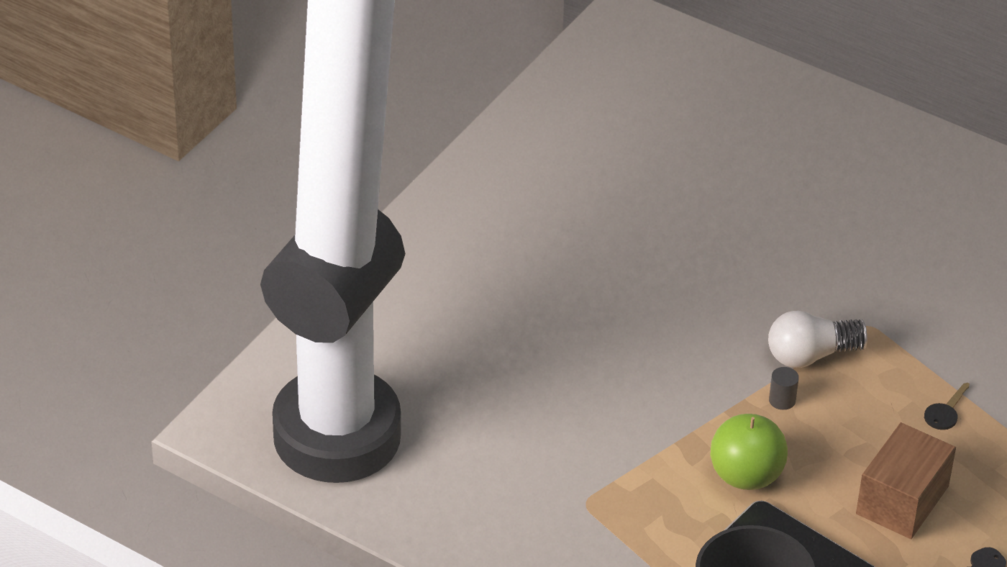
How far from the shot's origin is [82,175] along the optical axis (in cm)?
373.8

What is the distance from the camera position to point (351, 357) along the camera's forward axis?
2255mm

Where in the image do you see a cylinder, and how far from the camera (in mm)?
[783,388], 2370 mm

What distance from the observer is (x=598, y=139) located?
2618 mm

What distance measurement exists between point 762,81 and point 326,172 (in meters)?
0.675

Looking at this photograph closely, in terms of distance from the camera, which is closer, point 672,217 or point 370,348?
point 370,348

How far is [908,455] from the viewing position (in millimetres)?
2291

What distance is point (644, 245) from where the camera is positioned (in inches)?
99.33

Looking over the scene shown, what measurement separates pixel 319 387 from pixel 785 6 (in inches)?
58.09

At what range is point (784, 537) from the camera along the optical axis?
2.169 meters

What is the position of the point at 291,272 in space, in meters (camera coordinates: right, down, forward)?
(-0.155, -0.008, 2.185)

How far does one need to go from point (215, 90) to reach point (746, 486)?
1.611 metres

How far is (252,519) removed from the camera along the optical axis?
3335 mm

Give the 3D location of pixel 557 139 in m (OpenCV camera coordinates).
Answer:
(0.047, -0.126, 2.618)

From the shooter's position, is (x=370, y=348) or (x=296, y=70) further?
(x=296, y=70)

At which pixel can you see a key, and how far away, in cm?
[944,411], 238.6 cm

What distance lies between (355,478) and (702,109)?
21.20 inches

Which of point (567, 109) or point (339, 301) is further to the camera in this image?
point (567, 109)

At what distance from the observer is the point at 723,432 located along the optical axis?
230.4 cm
